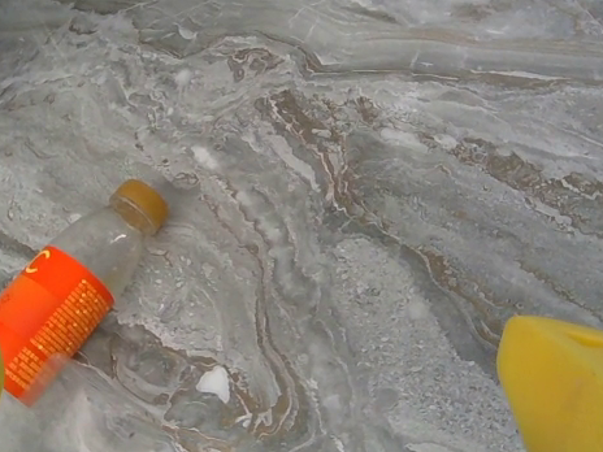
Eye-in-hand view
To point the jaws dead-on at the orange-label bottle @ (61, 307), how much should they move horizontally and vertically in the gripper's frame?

Left by 11 cm and down by 13 cm

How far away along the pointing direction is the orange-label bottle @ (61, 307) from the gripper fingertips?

16 cm

